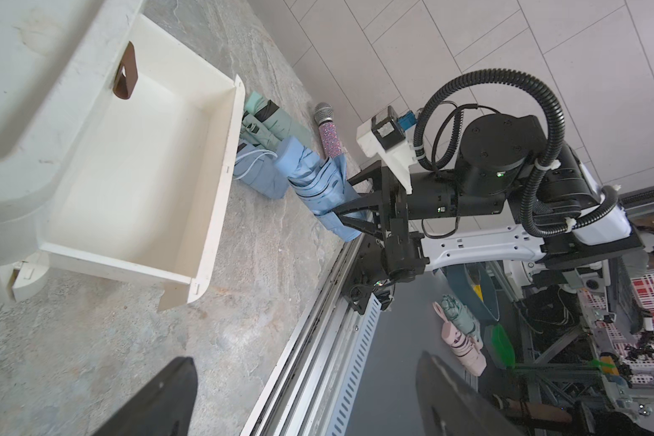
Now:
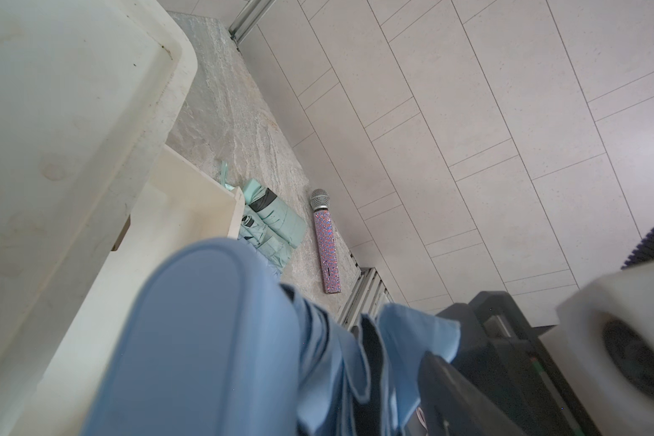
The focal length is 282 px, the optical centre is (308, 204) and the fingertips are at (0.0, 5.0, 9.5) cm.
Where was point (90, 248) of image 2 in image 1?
[102, 41]
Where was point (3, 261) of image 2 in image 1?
[33, 43]
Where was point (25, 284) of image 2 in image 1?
[55, 61]
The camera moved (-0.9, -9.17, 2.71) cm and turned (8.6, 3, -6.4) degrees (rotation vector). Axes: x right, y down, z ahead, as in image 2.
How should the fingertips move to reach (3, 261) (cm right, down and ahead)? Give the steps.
Match in image 1: (33, 43)
Lens distortion: small
Without the rotation = (33, 43) rotated by (-8.6, -3, 6.4) degrees = (44, 60)
Disparity in y = 60 − 261 = -201 px
Pixels from centre = 60 − 204 = -144 px
Depth = (focal length × move down − pixels from centre × move ahead) / disparity = (282 × (-9.17) − (-144) × 2.71) / (-201) = (-2585.94 − (-390.24)) / (-201) = -2195.7 / (-201) = 10.9 cm
Right of the camera ≈ -11.8 cm
Down from the camera ≈ 2.0 cm
Offset = (right, down, depth) − fingertips = (-11.8, 2.0, 10.9) − (0.0, 5.0, 9.5) = (-11.8, -3.0, 1.4) cm
Would the fingertips close on that exact spot? no
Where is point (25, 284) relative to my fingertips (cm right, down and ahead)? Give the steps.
Match in image 1: (55, 61)
Lens distortion: small
Without the rotation = (55, 61) rotated by (-8.6, -3, 6.4) degrees = (61, 79)
Disparity in y = 79 − 284 = -205 px
Pixels from centre = 79 − 204 = -125 px
Depth = (focal length × move down − pixels from centre × move ahead) / disparity = (282 × (-9.17) − (-125) × 2.71) / (-205) = (-2585.94 − (-338.75)) / (-205) = -2247.19 / (-205) = 11.0 cm
Right of the camera ≈ -11.0 cm
Down from the camera ≈ 2.9 cm
Offset = (right, down, depth) − fingertips = (-11.0, 2.9, 11.0) − (0.0, 5.0, 9.5) = (-11.0, -2.1, 1.5) cm
Would the fingertips close on that exact spot? no
